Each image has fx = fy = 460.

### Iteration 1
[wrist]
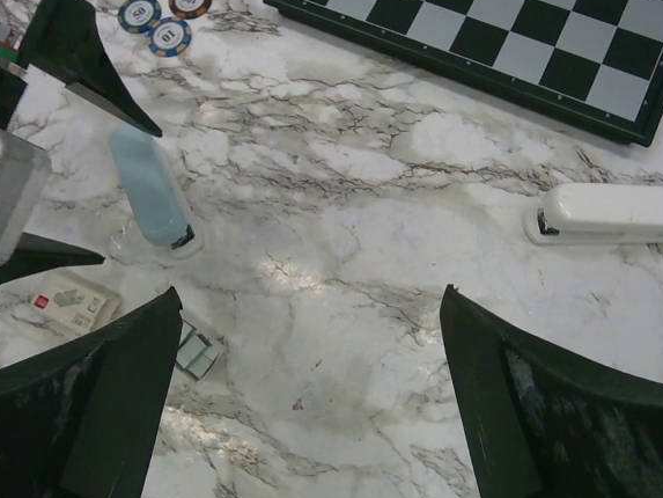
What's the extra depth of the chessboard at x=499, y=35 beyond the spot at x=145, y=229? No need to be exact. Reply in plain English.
The range offset of the chessboard at x=499, y=35 beyond the spot at x=145, y=229 is 46 mm.

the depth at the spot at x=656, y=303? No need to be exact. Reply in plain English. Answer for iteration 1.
The image puts the spot at x=656, y=303 at a depth of 310 mm.


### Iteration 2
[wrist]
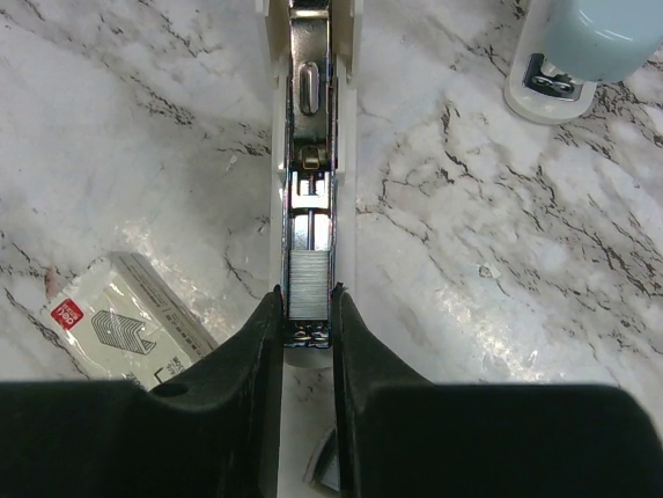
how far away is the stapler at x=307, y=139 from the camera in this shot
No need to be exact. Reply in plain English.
Seen from the camera, the stapler at x=307, y=139 lies at a depth of 135 mm.

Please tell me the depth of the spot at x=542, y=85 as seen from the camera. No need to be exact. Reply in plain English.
The distance between the lens and the spot at x=542, y=85 is 156 mm.


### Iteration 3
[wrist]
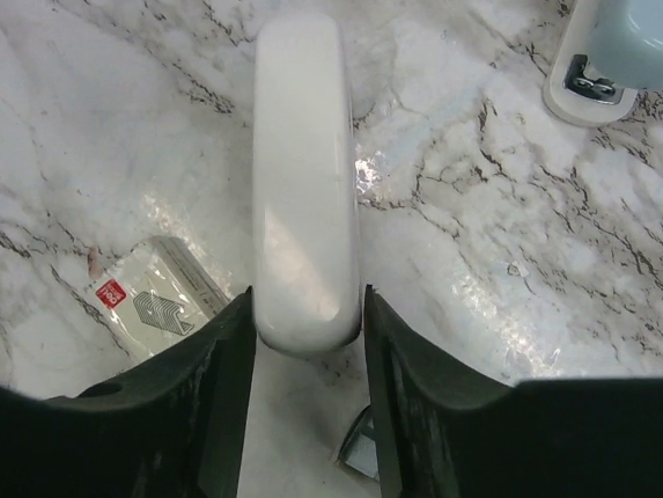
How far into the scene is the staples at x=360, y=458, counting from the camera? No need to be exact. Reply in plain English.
Measured from the camera, the staples at x=360, y=458 are 157 mm away.

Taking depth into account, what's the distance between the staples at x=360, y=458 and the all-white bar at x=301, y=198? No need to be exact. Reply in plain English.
The staples at x=360, y=458 and the all-white bar at x=301, y=198 are 93 mm apart.

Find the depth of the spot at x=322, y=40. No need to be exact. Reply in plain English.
The camera is separated from the spot at x=322, y=40 by 136 mm.

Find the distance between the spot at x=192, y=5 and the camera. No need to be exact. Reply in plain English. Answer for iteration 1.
The spot at x=192, y=5 is at a depth of 399 mm.

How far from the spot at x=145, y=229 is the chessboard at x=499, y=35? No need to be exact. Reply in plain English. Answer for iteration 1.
Taking depth into account, the chessboard at x=499, y=35 and the spot at x=145, y=229 are 299 mm apart.

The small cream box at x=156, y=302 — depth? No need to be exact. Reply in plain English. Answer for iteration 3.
Seen from the camera, the small cream box at x=156, y=302 lies at a depth of 160 mm.

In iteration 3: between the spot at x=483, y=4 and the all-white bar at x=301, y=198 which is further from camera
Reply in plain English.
Of the spot at x=483, y=4 and the all-white bar at x=301, y=198, the more remote from the camera is the spot at x=483, y=4.

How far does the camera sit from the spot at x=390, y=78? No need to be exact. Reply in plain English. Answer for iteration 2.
The spot at x=390, y=78 sits 169 mm from the camera.

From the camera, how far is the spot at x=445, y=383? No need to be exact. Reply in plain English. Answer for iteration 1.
As far as I can tell, the spot at x=445, y=383 is 308 mm from the camera.

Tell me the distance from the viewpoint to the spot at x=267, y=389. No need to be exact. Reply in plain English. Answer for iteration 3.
Measured from the camera, the spot at x=267, y=389 is 172 mm away.

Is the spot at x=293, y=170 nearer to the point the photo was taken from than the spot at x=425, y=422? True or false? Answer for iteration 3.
false

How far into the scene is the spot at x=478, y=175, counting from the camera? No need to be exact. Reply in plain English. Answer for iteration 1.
The scene depth at the spot at x=478, y=175 is 342 mm.

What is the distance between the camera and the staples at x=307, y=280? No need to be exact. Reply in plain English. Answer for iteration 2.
From the lens, the staples at x=307, y=280 are about 138 mm away.

